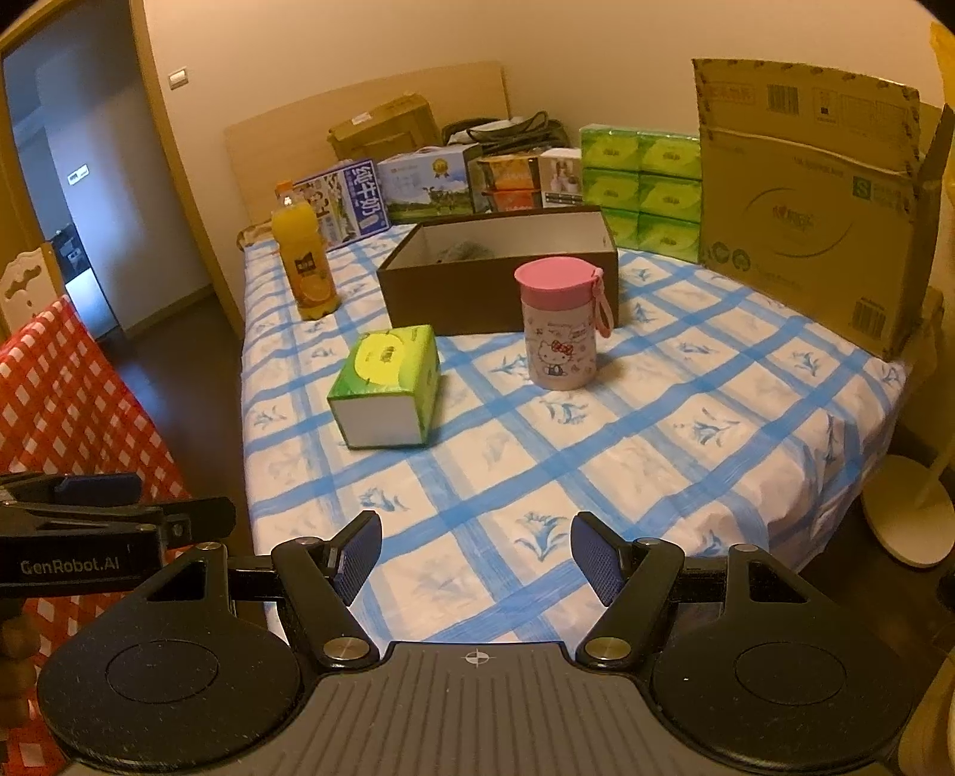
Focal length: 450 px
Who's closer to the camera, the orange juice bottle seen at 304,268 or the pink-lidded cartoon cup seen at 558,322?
The pink-lidded cartoon cup.
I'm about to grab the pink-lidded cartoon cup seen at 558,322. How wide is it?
10.3 centimeters.
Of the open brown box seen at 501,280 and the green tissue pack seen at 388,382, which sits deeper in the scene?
The open brown box.
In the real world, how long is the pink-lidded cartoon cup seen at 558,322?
16.0 centimeters.
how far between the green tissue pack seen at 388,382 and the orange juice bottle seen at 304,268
44.5 centimeters.
